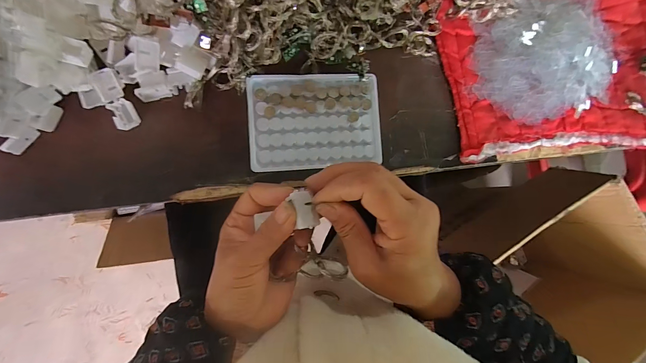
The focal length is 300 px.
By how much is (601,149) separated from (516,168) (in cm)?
84.0

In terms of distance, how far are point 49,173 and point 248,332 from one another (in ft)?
0.809

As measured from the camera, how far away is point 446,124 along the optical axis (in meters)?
0.335

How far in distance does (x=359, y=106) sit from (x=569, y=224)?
847 millimetres

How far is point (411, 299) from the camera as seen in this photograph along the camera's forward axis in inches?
8.39

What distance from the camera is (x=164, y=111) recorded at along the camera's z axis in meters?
0.298

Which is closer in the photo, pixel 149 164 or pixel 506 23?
pixel 149 164

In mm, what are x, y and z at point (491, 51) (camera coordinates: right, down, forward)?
(192, -149, 338)

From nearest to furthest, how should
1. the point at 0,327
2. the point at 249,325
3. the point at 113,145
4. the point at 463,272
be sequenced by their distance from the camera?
1. the point at 249,325
2. the point at 463,272
3. the point at 113,145
4. the point at 0,327

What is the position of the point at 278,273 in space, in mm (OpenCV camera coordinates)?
(-37, 77, 247)

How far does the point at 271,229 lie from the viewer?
0.695 feet

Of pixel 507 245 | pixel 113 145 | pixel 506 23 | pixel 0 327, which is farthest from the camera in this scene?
pixel 0 327

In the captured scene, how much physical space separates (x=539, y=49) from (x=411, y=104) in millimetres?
155

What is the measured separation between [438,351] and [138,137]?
31.5 centimetres

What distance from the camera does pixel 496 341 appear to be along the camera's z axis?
23.3cm

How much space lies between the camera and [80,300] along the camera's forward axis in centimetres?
91.2

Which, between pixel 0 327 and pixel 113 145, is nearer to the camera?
pixel 113 145

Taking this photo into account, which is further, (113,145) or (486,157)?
(486,157)

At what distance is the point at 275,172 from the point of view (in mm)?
305

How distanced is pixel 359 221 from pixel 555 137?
0.294 metres

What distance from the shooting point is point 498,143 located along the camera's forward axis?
337mm

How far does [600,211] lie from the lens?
713mm

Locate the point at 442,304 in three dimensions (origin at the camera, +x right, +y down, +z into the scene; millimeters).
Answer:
(92, 95, 230)
